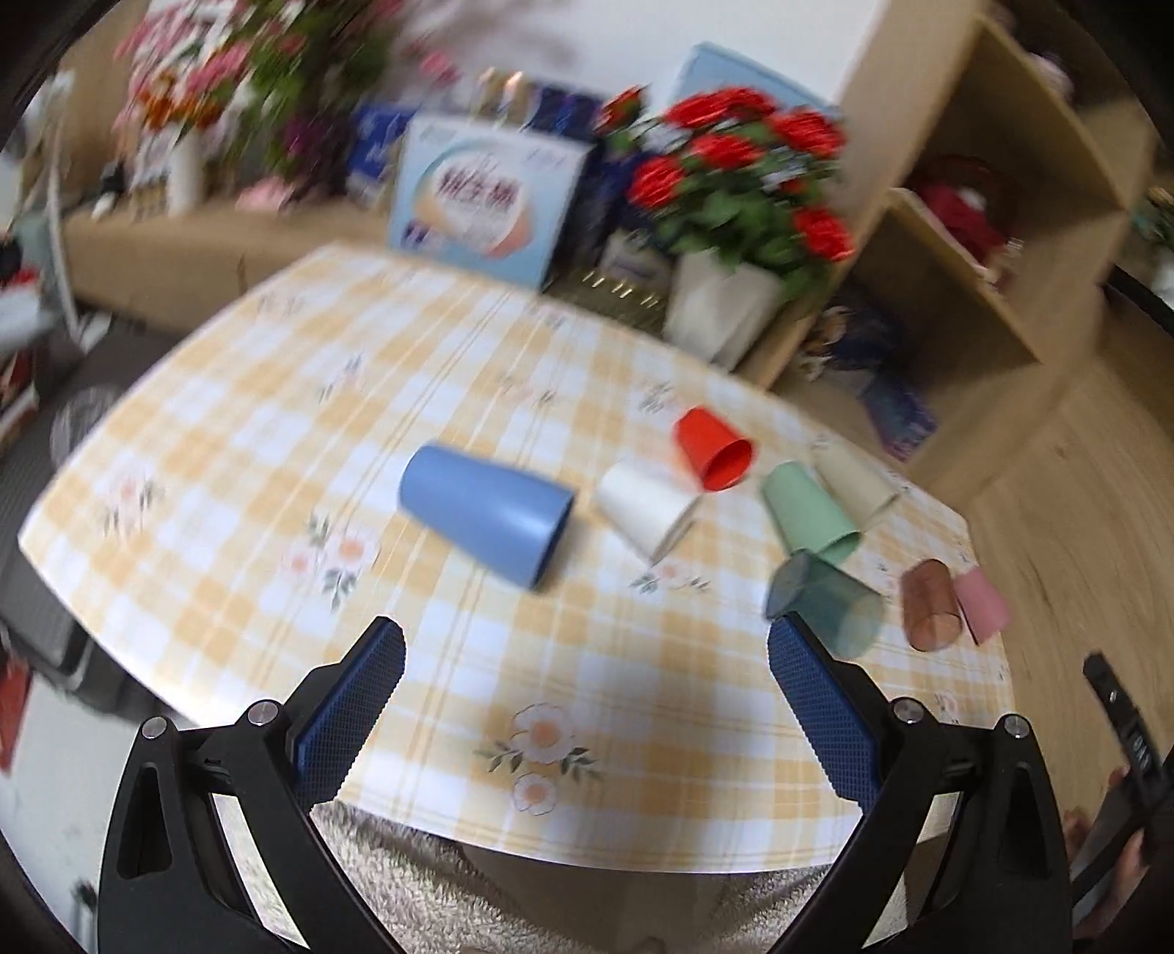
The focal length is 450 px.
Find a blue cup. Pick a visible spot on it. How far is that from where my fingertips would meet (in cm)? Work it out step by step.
Where the fingertips would meet: pixel (583, 605), depth ≈ 13.1 cm
Blue cup: pixel (503, 514), depth ≈ 26.0 cm
Ahead = object depth − fingertip depth = 26.0 − 13.1 = 12.9 cm
Right of the fingertips ≈ -4.7 cm
Down from the fingertips ≈ -1.9 cm
Distance = √(ahead² + right² + down²) = √(12.9² + (-4.7)² + (-1.9)²) = 13.9 cm
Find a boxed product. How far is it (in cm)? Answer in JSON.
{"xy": [483, 194], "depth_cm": 55.3}
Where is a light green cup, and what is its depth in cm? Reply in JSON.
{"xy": [808, 521], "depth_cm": 38.1}
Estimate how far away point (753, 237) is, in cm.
39.9
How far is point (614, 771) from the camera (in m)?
0.238
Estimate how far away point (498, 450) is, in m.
0.377
